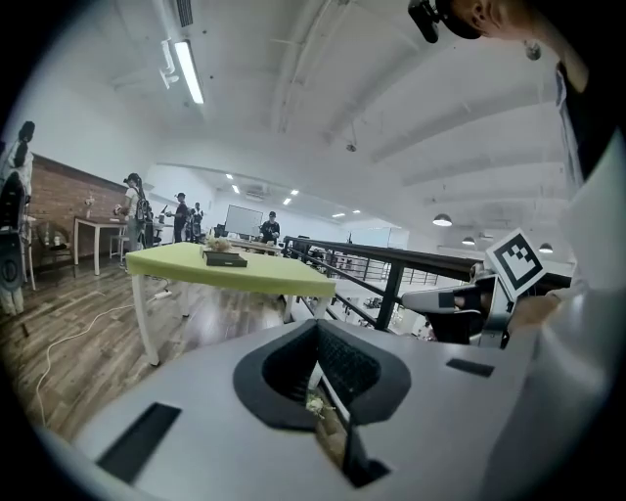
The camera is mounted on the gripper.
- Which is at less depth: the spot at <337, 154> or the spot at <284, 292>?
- the spot at <284, 292>
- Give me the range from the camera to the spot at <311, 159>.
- 3.18m
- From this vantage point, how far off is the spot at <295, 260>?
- 1.49m
